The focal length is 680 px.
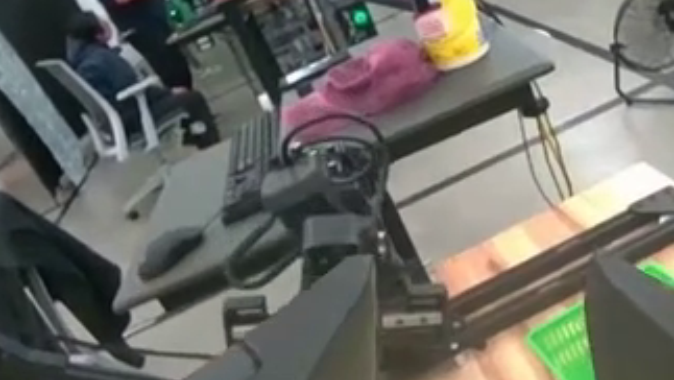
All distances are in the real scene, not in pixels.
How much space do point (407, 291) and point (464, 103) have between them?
468mm

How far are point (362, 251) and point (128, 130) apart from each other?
11.946 feet

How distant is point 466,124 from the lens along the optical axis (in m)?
1.013

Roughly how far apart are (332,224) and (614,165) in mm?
2203

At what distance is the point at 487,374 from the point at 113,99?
11.669 ft

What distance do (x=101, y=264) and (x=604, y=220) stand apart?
1386 mm

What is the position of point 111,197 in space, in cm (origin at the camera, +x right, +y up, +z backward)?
(-148.3, -4.5, -474.3)

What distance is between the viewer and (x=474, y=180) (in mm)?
2830

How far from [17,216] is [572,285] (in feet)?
4.601

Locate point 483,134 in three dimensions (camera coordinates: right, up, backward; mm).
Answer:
(703, 264, -3172)

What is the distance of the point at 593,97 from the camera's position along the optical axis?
119.61 inches

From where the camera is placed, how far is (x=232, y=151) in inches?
57.20

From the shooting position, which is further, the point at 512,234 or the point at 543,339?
the point at 512,234

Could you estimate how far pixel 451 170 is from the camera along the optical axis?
2.996m

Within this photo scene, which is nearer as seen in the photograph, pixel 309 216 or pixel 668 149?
pixel 309 216

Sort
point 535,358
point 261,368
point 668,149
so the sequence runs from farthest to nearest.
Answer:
1. point 668,149
2. point 535,358
3. point 261,368

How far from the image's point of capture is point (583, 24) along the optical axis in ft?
12.794

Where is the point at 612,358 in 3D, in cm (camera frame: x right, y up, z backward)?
(3.8, -2.3, -9.1)

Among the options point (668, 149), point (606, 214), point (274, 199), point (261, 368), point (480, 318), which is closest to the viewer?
point (261, 368)

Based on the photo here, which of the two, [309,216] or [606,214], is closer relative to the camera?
[309,216]

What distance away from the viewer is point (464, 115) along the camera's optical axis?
3.293 ft

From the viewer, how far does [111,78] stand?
3.918 m

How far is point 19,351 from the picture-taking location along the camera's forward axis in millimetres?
696
